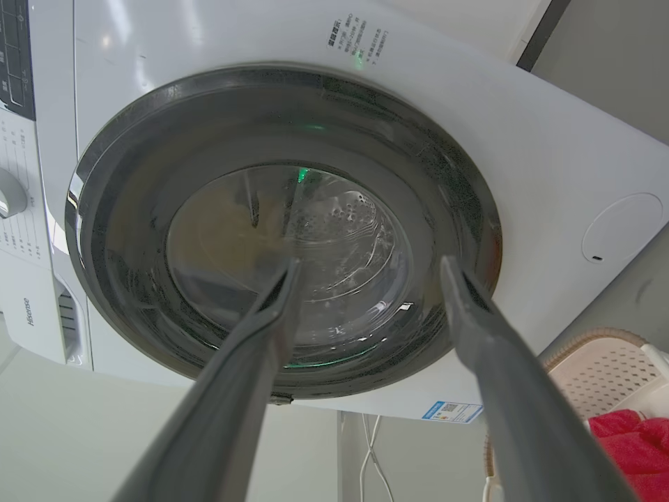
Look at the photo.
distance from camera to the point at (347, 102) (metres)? 0.293 m or so.
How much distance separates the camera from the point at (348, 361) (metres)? Looks like 0.555 m.
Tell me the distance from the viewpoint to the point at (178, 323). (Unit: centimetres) It's roughly 49.3 cm from the lens.
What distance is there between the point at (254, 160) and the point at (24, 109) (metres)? Around 0.255 m, point to point.
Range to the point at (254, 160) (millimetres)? Maybe 337 mm.
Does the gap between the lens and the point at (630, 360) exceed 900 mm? nope
